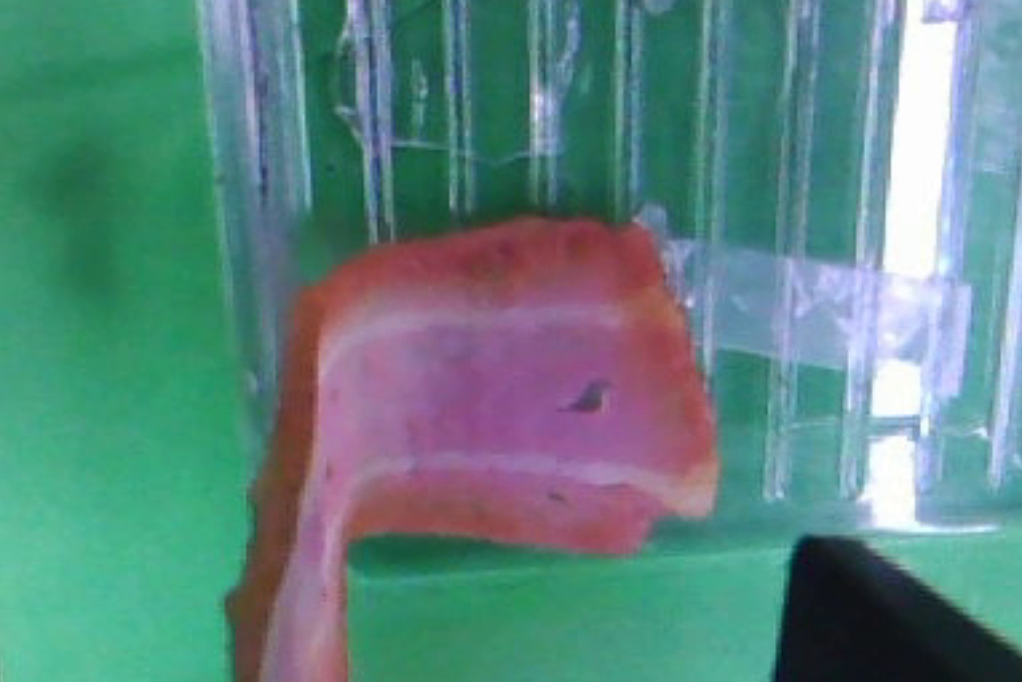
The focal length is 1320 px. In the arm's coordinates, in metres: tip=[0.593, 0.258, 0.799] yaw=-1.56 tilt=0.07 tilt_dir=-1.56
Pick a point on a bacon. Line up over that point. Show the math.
Bacon: at (488, 383)
Where the gripper would land: (348, 405)
Error right in the picture ≈ 0.019 m
Error up in the picture ≈ -0.001 m
Picture right, in the arm's axes = (cos(yaw), sin(yaw)) = (cos(-1.56), sin(-1.56)) = (0.011, -1.000)
Picture up, in the arm's axes = (-sin(yaw), cos(yaw)) = (1.000, 0.011)
Move = error right × picture right + error up × picture up = 0.019 × (0.011, -1.000) + (-0.001) × (1.000, 0.011) = (-0.001, -0.019) m
New position = tip + move = (0.593, 0.258) + (-0.001, -0.019) = (0.592, 0.239) m
Distance to move = √((-0.001)² + (-0.019)²) = 0.019 m
Lined up already (within 0.02 m)? 0.019 < 0.02, so yes
